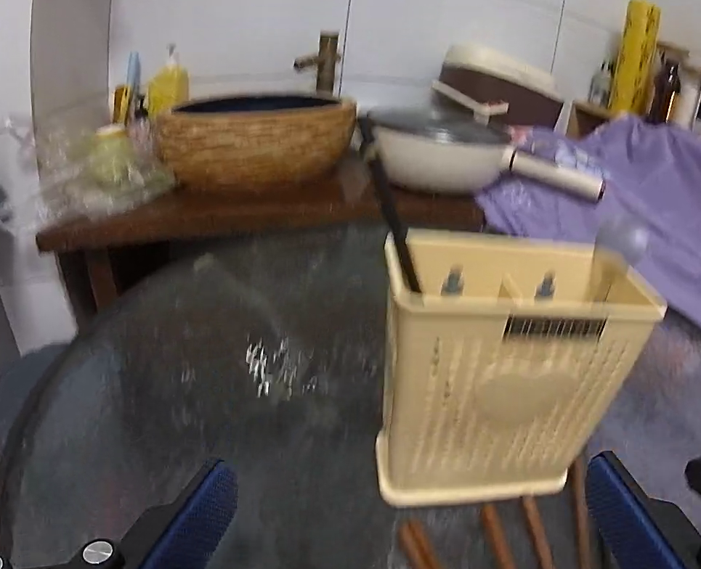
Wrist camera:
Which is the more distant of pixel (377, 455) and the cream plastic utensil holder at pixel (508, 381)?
Pixel (377, 455).

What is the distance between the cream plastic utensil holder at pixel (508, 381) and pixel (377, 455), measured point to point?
Somewhere around 5.2 in.

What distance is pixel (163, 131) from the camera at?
The depth is 27.5 in.

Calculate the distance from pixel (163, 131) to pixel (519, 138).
roughly 27.1 in

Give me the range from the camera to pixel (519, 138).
I'd estimate 33.4 in.

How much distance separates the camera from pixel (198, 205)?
Roughly 27.9 in.

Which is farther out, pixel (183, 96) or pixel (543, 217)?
Pixel (183, 96), it's more distant.

